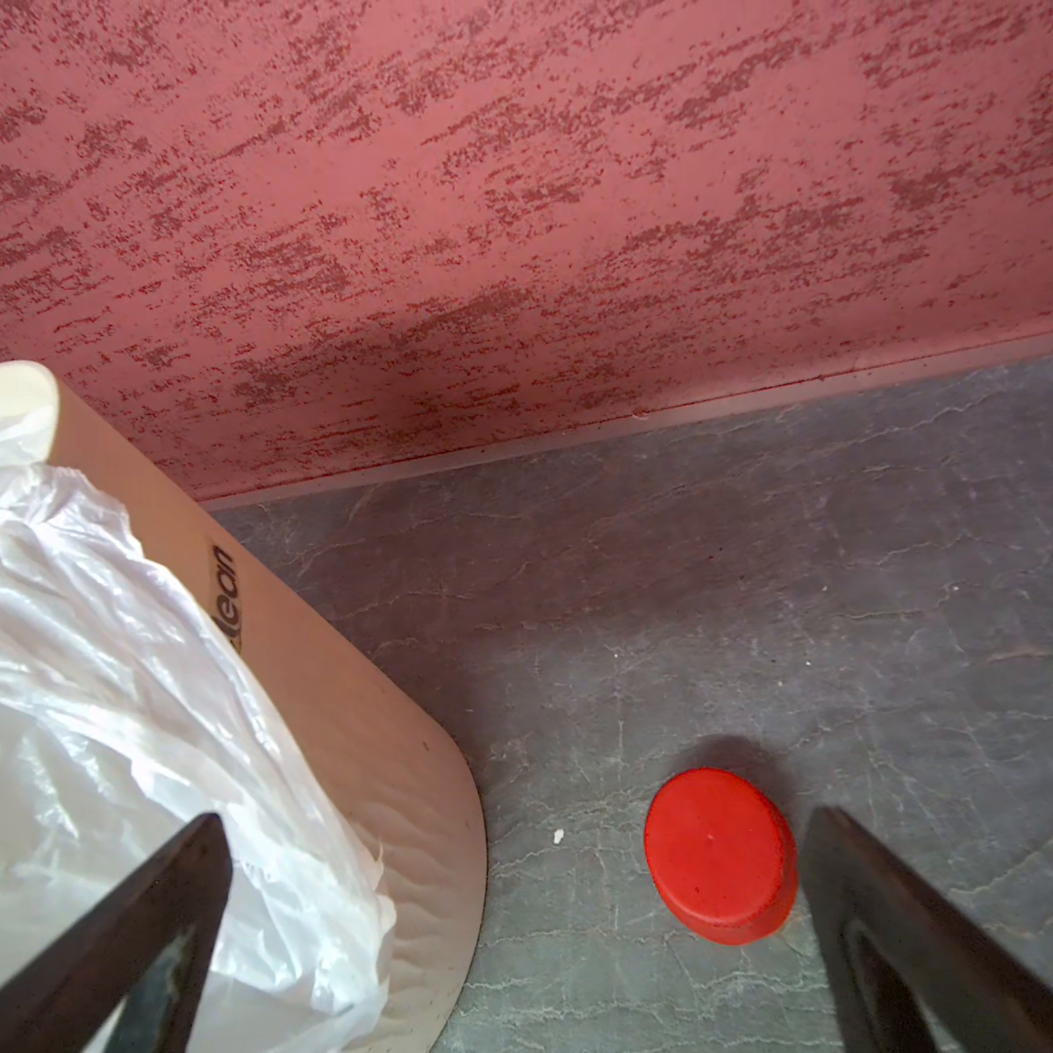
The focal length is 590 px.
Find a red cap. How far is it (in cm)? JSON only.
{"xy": [715, 835], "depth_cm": 28.0}
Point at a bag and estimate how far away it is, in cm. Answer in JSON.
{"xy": [66, 711], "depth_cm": 11.3}
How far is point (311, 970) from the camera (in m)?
0.140
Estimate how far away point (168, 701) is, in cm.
12.1
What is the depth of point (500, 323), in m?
0.450
